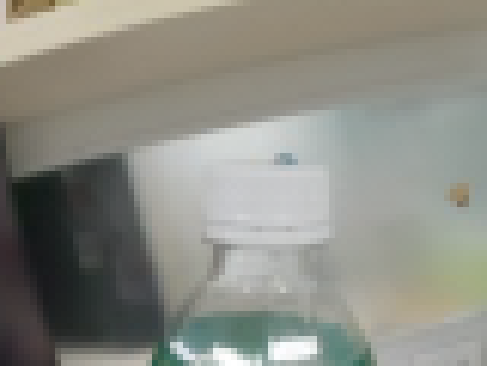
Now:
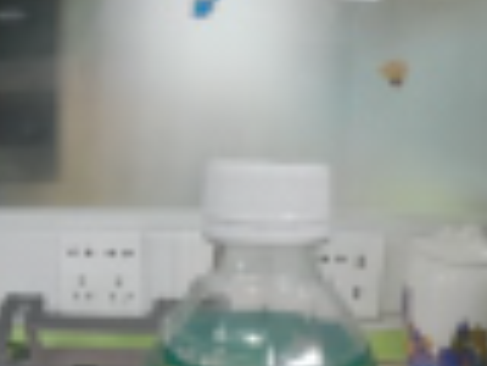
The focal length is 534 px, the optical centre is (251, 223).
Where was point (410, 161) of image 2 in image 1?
[484, 265]
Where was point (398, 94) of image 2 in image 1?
[465, 213]
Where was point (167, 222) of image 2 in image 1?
out of view
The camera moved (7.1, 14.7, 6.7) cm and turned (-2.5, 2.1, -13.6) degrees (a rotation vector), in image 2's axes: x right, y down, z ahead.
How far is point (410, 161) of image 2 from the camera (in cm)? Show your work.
Same point in image 1: (484, 265)
Lens distortion: too large to triangulate
Depth by eye ~ 52.7 cm
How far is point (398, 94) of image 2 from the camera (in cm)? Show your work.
Same point in image 1: (465, 213)
Lens distortion: too large to triangulate
Depth by eye ~ 51.3 cm
